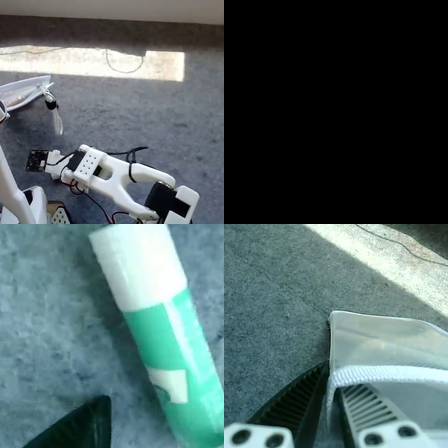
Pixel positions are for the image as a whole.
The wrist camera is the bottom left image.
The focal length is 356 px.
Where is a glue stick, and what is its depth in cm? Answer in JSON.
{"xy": [168, 346], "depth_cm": 9.6}
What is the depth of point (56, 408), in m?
0.121
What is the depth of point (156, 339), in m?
0.095
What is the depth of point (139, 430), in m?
0.124
